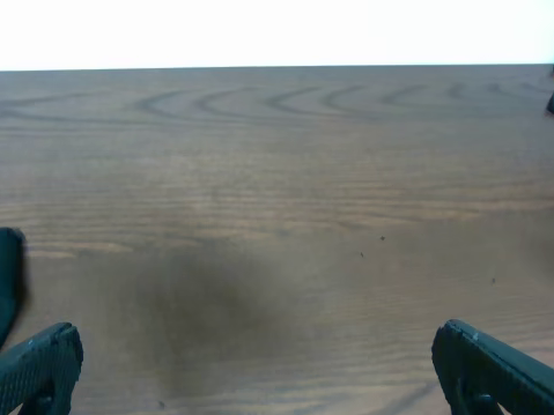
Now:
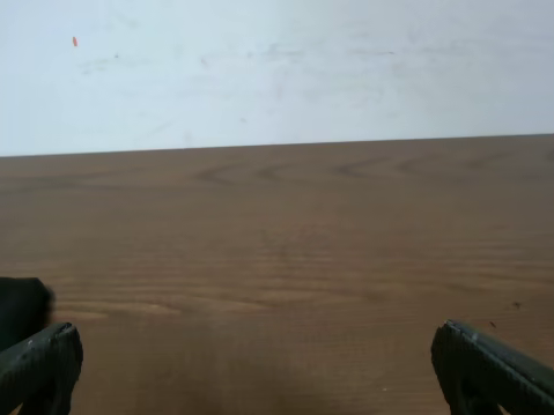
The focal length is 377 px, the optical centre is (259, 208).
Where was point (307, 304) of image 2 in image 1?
[232, 240]
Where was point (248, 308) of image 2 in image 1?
[187, 244]
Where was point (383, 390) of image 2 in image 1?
[279, 304]
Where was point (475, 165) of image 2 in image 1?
[388, 100]
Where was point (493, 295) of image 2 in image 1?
[368, 230]
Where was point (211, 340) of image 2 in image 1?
[159, 272]
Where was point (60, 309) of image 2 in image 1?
[33, 249]
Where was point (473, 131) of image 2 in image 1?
[396, 59]
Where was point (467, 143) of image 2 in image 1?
[388, 72]
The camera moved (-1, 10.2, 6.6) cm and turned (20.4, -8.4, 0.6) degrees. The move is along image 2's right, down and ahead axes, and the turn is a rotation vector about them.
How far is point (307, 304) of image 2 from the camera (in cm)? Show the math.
In image 1: (232, 240)
Lens distortion: small
With the camera's turn undone = (232, 240) rotated by (-20.4, 8.4, -0.6) degrees = (289, 386)
Parallax in y = 386 − 304 = 82 px
Pixels from centre = 386 − 208 = 178 px
Depth = (focal length × move down − pixels from centre × move ahead) ÷ parallax = (377 × 10.2 − 178 × 6.6) ÷ 82 = (3845.4 − 1174.8) ÷ 82 = 2670.6 ÷ 82 = 32.6 cm
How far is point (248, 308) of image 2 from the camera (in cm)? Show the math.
In image 1: (187, 244)
Lens distortion: small
With the camera's turn undone = (187, 244) rotated by (-20.4, 8.4, -0.6) degrees = (240, 389)
Parallax in y = 389 − 308 = 81 px
Pixels from centre = 389 − 208 = 181 px
Depth = (focal length × move down − pixels from centre × move ahead) ÷ parallax = (377 × 10.2 − 181 × 6.6) ÷ 81 = (3845.4 − 1194.6) ÷ 81 = 2650.8 ÷ 81 = 32.7 cm
